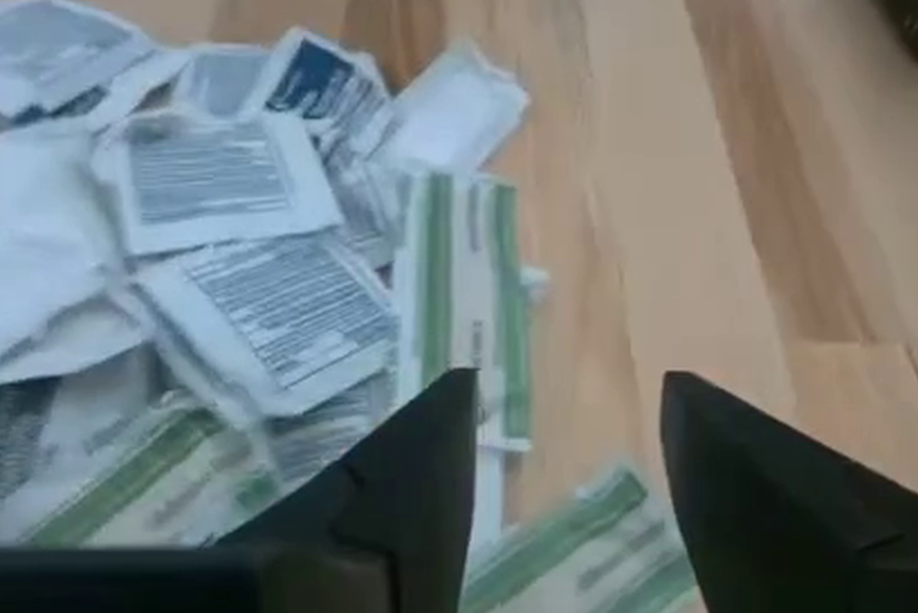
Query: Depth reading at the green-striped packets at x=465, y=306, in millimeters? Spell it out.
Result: One hundred eighty-six millimetres.
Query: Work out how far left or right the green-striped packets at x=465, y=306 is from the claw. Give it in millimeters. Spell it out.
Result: Left by twenty millimetres.
